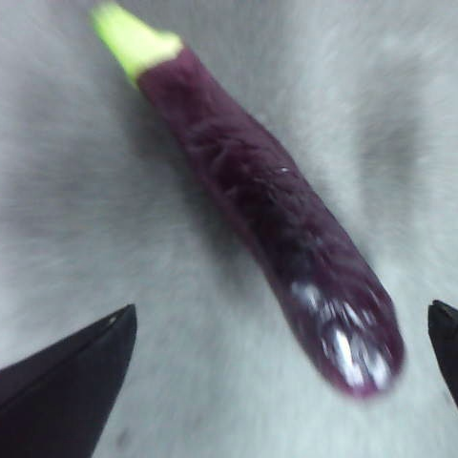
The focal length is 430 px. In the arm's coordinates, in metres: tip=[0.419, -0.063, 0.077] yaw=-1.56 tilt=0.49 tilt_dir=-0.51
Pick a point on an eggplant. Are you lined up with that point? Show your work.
Eggplant: at (267, 215)
Spot straight below the gripper: (247, 297)
Error right in the image ≈ 0.001 m
Error up in the image ≈ 0.034 m
Image right, in the arm's axes = (cos(yaw), sin(yaw)) = (cos(-1.56), sin(-1.56)) = (0.011, -1.000)
Image up, in the arm's axes = (-sin(yaw), cos(yaw)) = (1.000, 0.011)
Move = error right × image right + error up × image up = 0.001 × (0.011, -1.000) + 0.034 × (1.000, 0.011) = (0.034, -0.001) m
New position = tip + move = (0.419, -0.063) + (0.034, -0.001) = (0.453, -0.064) m
Distance to move = √(0.034² + (-0.001)²) = 0.034 m
Lined up (within 0.02 m)? 0.034 ≥ 0.02, so no
